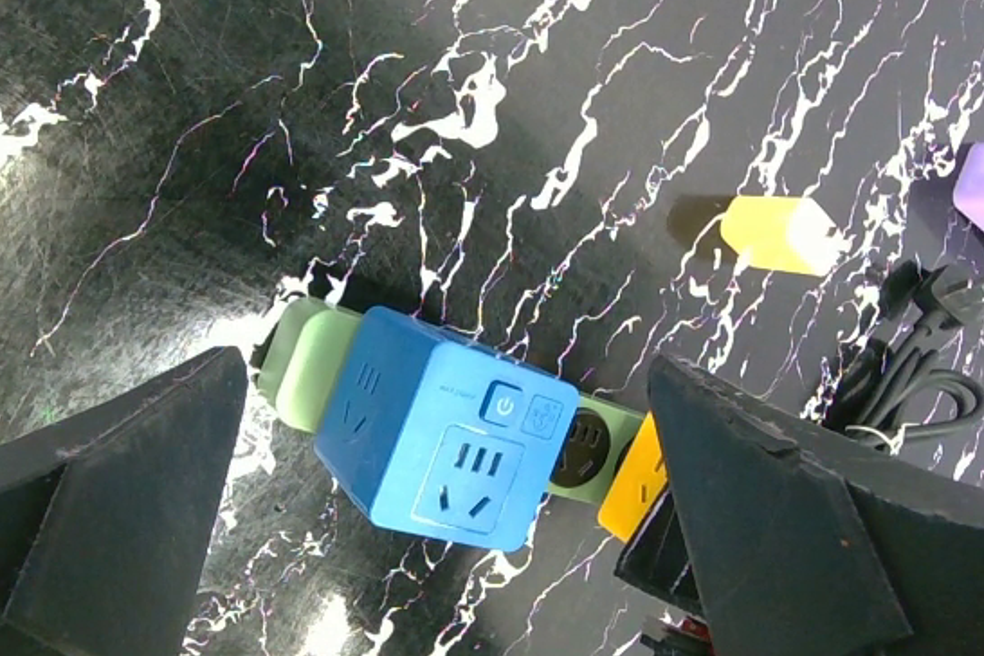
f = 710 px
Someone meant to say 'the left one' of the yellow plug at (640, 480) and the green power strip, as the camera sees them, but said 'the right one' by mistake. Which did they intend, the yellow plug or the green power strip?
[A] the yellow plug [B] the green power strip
B
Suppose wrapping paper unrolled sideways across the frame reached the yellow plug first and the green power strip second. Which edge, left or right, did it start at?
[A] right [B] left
A
